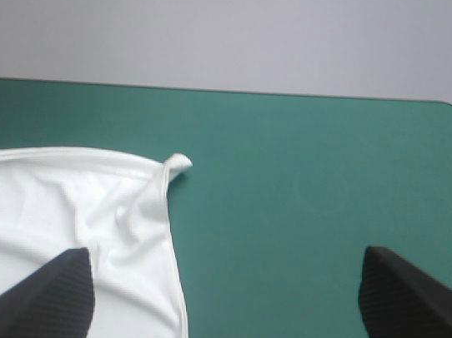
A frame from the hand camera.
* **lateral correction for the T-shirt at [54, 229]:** left
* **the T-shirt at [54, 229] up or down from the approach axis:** down
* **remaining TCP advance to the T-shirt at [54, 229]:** 0.242 m
